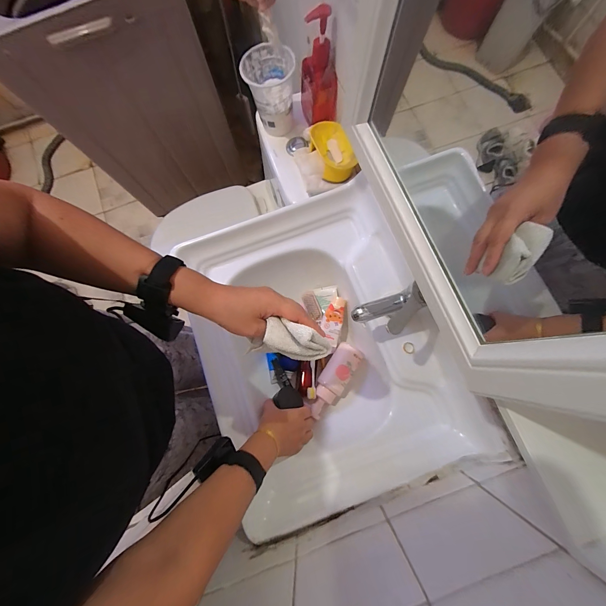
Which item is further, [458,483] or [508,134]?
[508,134]

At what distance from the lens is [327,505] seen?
506 mm

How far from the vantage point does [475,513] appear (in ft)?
1.273

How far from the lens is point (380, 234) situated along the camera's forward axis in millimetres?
604

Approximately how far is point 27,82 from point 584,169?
1.228 meters

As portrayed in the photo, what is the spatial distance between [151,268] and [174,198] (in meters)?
1.136

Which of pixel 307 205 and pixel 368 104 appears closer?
pixel 368 104

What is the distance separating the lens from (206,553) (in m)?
0.292

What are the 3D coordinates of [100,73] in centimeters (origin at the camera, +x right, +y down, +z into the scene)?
(-55.0, -62.2, 74.1)

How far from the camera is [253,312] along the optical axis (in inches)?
13.31

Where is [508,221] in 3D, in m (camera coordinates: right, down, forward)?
(0.272, -0.108, 0.369)

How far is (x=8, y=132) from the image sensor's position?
1781mm

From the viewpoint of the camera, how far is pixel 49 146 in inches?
68.02

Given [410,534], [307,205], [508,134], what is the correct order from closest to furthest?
[410,534], [307,205], [508,134]

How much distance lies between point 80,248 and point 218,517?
1.125ft

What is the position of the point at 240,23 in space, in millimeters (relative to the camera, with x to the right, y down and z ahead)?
(-249, -1107, 1088)

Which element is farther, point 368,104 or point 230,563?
point 230,563

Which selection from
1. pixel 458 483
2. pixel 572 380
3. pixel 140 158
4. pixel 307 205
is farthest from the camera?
pixel 140 158

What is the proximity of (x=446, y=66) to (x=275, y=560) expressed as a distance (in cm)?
236.9

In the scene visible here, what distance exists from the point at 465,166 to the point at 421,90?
1.474 m

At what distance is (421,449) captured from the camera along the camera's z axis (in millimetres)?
529

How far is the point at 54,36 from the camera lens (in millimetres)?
626

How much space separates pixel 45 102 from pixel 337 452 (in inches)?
46.90
